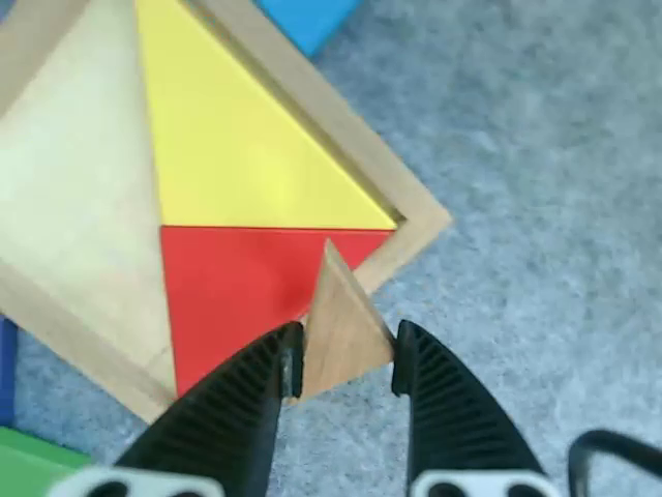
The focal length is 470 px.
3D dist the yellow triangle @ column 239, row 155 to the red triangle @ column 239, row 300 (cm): 4.4
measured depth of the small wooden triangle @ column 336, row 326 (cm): 11.5
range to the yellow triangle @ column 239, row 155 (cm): 12.9
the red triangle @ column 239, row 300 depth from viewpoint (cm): 14.3
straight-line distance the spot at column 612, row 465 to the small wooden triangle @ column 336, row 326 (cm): 13.2
